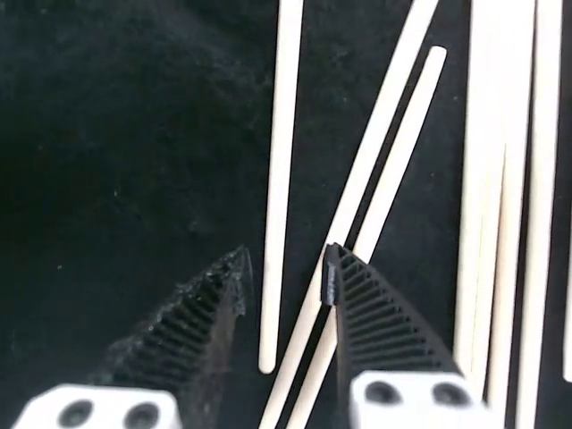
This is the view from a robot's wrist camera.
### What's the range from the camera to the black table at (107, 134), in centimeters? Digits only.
11.8

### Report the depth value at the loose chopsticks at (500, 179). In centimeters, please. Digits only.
12.7

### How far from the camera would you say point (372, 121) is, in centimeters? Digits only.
12.1

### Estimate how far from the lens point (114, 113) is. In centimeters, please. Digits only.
11.7

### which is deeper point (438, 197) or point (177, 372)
point (438, 197)

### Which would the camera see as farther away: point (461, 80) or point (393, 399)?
point (461, 80)

